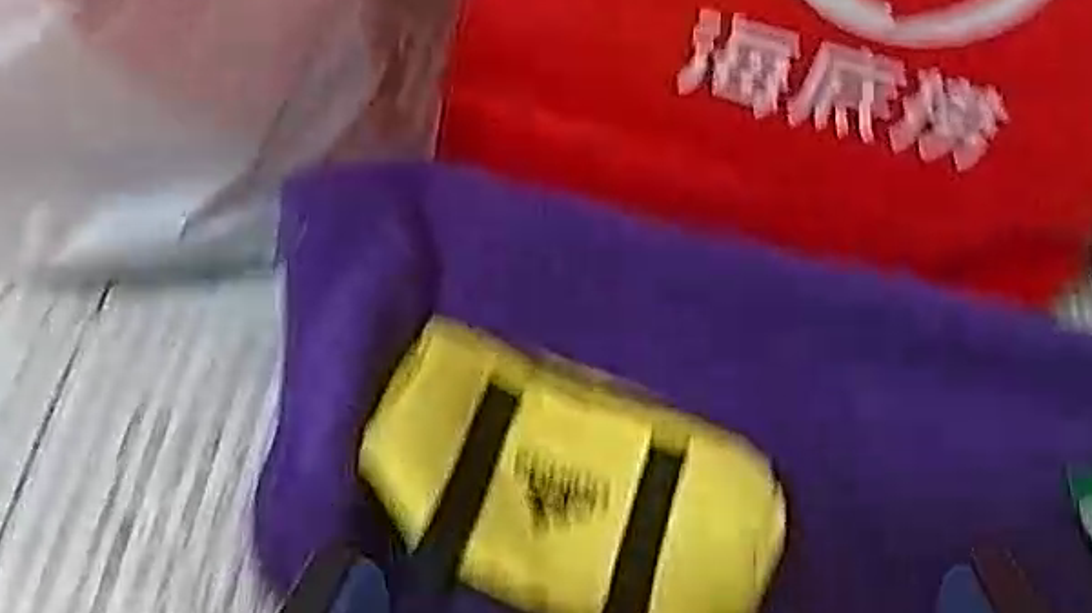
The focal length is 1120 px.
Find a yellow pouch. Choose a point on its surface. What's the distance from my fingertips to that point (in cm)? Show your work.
Where the fingertips would meet: pixel (660, 578), depth ≈ 13.1 cm
Yellow pouch: pixel (585, 504), depth ≈ 28.4 cm
Forward = object depth - fingertip depth = 28.4 - 13.1 = 15.3 cm
Right of the fingertips ≈ -2.0 cm
Down from the fingertips ≈ 2.1 cm
Distance = sqrt(forward^2 + right^2 + down^2) = sqrt(15.3^2 + (-2.0)^2 + 2.1^2) = 15.6 cm
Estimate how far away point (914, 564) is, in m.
0.33
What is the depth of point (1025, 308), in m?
0.37
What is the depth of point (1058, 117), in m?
0.32
